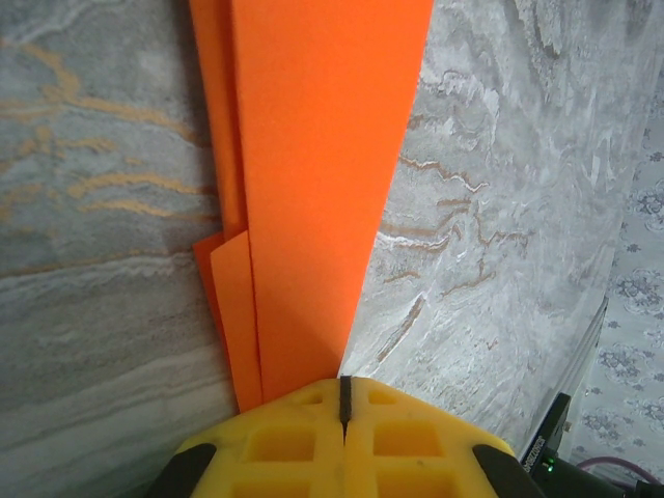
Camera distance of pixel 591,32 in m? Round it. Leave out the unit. 0.19
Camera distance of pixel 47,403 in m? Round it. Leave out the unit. 0.05
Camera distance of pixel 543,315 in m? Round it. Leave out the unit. 0.26
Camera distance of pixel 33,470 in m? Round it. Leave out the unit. 0.05
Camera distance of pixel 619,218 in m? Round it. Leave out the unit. 0.44
